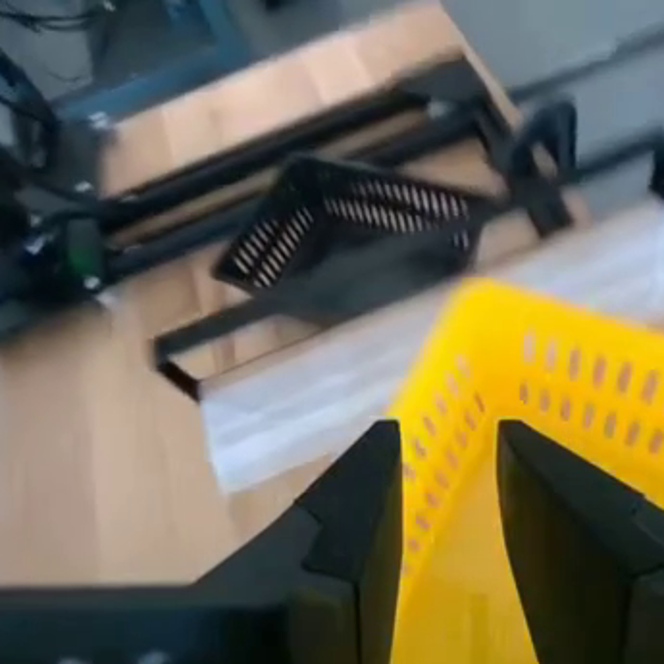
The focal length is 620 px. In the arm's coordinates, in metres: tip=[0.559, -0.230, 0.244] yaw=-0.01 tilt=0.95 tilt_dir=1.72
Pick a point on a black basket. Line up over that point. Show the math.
Black basket: pixel (337, 204)
Going straight down, the gripper lands at: (505, 566)
Error right in the picture ≈ -0.106 m
Error up in the picture ≈ 0.288 m
Picture right, in the arm's axes = (cos(yaw), sin(yaw)) = (cos(-0.01), sin(-0.01)) = (1.000, -0.010)
Picture up, in the arm's axes = (-sin(yaw), cos(yaw)) = (0.010, 1.000)
Move = error right × picture right + error up × picture up = -0.106 × (1.000, -0.010) + 0.288 × (0.010, 1.000) = (-0.103, 0.289) m
Goal = tip + move = (0.559, -0.230) + (-0.103, 0.289) = (0.456, 0.059) m
Distance to move = √((-0.103)² + 0.289²) = 0.307 m
Lined up before moving (within 0.02 m)? 0.307 ≥ 0.02, so no
